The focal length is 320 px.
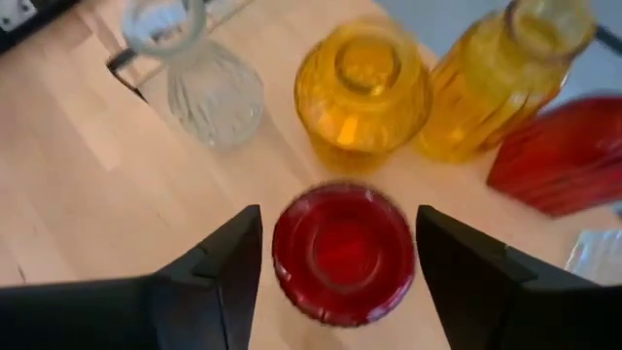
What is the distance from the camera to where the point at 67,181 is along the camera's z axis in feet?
1.284

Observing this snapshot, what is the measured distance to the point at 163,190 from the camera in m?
0.382

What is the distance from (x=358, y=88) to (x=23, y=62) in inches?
20.94

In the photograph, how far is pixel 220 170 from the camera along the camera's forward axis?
0.229 m

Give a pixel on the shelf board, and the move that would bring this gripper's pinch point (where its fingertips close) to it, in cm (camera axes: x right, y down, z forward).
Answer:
(87,175), offset (-29.0, -1.6, 28.3)

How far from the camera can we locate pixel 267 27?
0.255 metres

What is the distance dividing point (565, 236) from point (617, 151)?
0.090 m

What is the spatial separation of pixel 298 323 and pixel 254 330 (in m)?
0.049

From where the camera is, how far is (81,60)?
1.425 feet

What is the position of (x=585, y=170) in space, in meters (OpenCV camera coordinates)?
(0.137, -0.001, 0.154)

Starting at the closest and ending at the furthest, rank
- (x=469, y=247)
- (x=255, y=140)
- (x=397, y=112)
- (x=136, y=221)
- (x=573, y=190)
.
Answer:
(x=469, y=247)
(x=397, y=112)
(x=573, y=190)
(x=255, y=140)
(x=136, y=221)

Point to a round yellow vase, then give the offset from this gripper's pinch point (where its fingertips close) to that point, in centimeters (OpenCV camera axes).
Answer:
(362,87), offset (1.3, -5.7, 3.2)

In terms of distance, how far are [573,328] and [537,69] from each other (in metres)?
0.129

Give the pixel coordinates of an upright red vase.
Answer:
(342, 247)

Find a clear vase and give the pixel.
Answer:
(199, 72)

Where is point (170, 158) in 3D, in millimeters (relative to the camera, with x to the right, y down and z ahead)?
(-174, -18, 391)

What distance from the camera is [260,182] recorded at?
225 mm

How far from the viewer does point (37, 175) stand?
1.298 feet

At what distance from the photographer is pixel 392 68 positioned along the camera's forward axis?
143 millimetres

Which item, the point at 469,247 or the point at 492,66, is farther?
the point at 492,66

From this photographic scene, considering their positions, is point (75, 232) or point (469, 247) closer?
point (469, 247)
